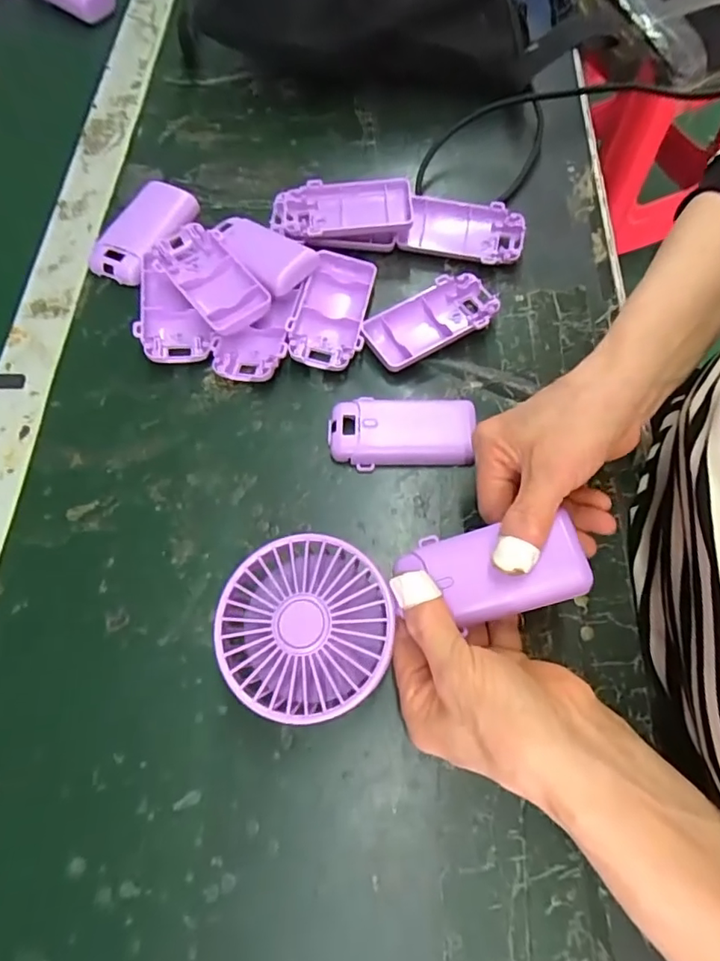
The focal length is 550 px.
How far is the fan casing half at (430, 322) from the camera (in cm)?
38.4
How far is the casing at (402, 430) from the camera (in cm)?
34.9
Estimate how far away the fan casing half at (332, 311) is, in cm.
38.2
